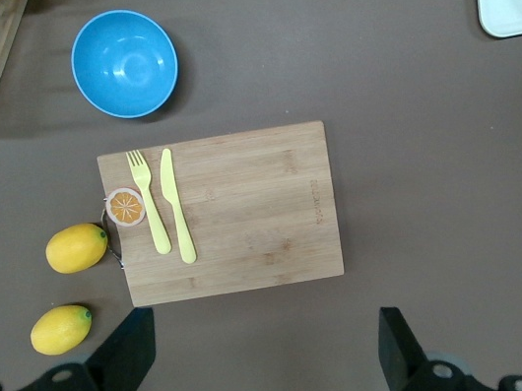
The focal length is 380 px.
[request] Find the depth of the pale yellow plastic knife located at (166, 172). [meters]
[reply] around 0.548 m
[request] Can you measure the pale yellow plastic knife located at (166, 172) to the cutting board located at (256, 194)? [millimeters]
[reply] around 132 mm
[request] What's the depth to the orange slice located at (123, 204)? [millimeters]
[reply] around 552 mm
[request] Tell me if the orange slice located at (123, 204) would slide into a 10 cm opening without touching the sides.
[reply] yes
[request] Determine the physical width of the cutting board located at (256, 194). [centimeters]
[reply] around 32.0 cm
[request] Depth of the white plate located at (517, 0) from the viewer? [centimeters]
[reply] around 54.1 cm
